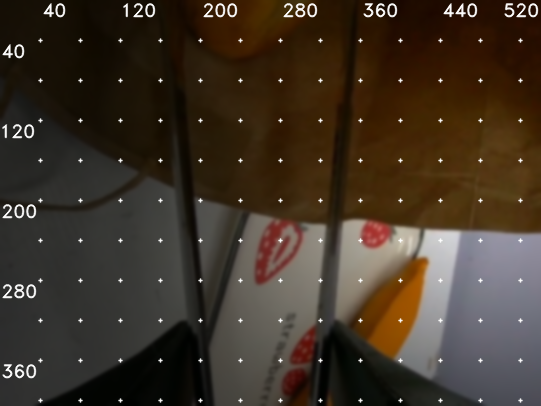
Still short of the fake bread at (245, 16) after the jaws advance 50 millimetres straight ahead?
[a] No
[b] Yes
[b] Yes
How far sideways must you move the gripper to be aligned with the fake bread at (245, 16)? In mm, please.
6 millimetres left.
